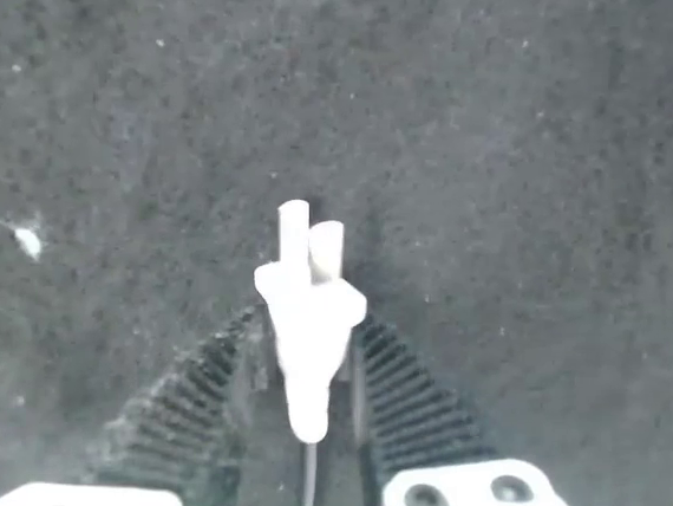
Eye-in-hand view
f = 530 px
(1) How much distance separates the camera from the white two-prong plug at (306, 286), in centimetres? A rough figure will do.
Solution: 11 cm.
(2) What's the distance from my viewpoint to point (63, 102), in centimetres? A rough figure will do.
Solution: 10 cm.
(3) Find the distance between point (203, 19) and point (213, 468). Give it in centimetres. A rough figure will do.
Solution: 8 cm.
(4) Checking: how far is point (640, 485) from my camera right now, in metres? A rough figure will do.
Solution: 0.15 m.
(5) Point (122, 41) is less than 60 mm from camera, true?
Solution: Nope.
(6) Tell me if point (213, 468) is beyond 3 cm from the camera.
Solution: Yep.
